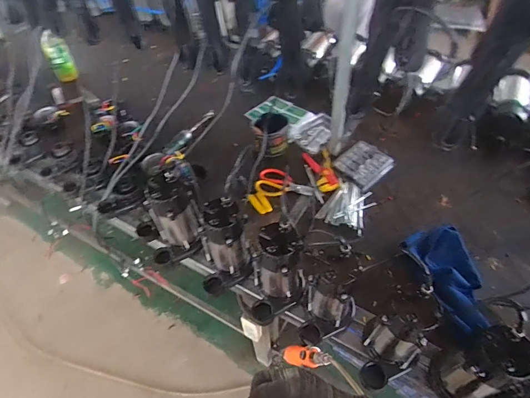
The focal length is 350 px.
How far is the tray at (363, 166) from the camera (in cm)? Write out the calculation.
Edges: (346, 149), (381, 178)
True size across the view ≈ 14.9 cm
Size in the image = √((381 − 346)² + (178 − 149)²) = 45 px
Distance = focal length × true size / size in the image = 350 × 14.9 / 45 = 115.9 cm
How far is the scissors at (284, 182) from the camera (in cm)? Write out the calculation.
Edges: (254, 188), (313, 188)
True size across the view ≈ 18.7 cm
Size in the image = 313 − 254 = 59 px
Distance = focal length × true size / size in the image = 350 × 18.7 / 59 = 110.9 cm
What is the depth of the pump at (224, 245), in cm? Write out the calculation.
Edges: (224, 196), (224, 291)
True size across the view ≈ 23.1 cm
Size in the image = 291 − 196 = 95 px
Distance = focal length × true size / size in the image = 350 × 23.1 / 95 = 85.1 cm
